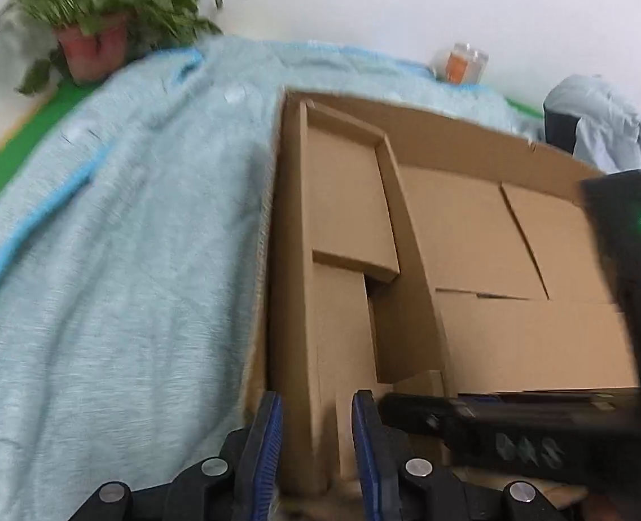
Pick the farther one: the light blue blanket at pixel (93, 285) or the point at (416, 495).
light blue blanket at pixel (93, 285)
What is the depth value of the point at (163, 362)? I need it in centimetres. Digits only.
20.0
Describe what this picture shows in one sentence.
A black gripper with blue pads reaches toward an open brown box with inner compartments, which sits beside a light blue cloth, with a potted plant and a small jar in the background.
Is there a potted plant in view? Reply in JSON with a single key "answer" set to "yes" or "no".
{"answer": "yes"}
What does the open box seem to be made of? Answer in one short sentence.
It seems to be made of brown cardboard.
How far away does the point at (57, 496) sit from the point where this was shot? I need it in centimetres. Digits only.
12.6
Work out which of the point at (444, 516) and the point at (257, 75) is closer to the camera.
point at (444, 516)
